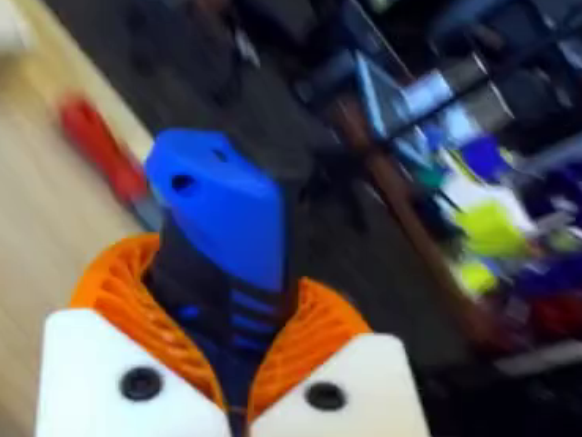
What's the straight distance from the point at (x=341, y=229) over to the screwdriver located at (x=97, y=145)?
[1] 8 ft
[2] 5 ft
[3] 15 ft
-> [1] 8 ft
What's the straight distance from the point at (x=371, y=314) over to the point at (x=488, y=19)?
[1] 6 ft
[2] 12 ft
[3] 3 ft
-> [1] 6 ft
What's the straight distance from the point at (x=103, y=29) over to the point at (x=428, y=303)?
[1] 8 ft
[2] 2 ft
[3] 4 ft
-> [1] 8 ft
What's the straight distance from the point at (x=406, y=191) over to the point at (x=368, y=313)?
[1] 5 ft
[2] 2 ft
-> [1] 5 ft
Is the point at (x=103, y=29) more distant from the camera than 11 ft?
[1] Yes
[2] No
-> [2] No
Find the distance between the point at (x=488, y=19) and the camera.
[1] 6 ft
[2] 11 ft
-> [2] 11 ft
